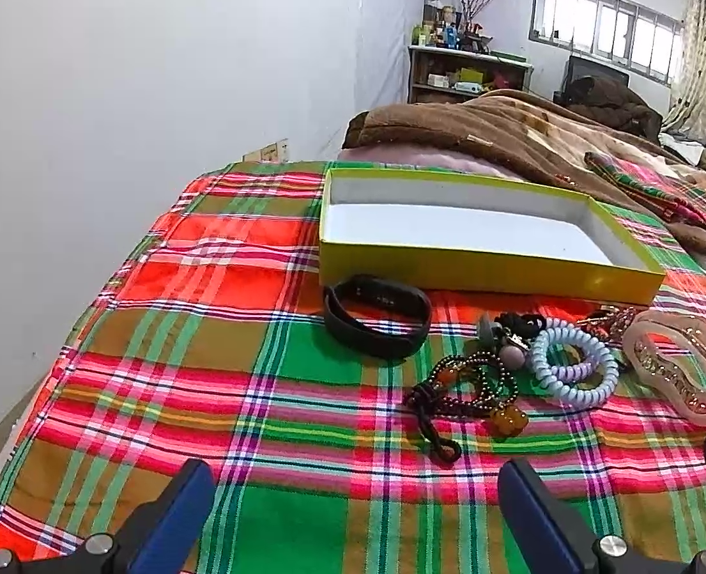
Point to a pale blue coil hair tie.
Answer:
(574, 366)

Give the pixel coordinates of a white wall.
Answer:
[41,139]

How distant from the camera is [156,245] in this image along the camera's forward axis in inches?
12.21

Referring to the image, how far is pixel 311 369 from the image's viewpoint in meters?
0.203

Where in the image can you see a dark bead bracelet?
(466,392)

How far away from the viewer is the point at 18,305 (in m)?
0.623

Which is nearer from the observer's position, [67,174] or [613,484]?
[613,484]

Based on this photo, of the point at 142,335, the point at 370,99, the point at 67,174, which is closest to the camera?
the point at 142,335

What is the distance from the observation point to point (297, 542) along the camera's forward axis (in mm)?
124

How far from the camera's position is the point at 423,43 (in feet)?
6.790

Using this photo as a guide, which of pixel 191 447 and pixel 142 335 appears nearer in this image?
pixel 191 447

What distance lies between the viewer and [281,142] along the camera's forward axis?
1370 millimetres

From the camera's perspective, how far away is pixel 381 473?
0.499 ft

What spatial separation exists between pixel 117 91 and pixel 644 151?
1973mm

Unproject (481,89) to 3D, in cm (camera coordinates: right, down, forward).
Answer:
(76.8, -124.2, 211.8)

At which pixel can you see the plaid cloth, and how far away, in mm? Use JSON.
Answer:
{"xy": [296, 542], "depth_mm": 124}

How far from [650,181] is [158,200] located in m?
1.250

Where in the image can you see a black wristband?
(377, 325)

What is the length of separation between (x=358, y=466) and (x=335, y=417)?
3.0 centimetres

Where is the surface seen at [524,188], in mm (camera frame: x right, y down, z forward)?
(175, -108, 373)

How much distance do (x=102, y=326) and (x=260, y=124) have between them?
3.842 feet

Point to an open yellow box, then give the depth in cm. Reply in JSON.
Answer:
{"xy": [488, 277], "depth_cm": 25.7}

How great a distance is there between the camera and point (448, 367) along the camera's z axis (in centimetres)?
18.8
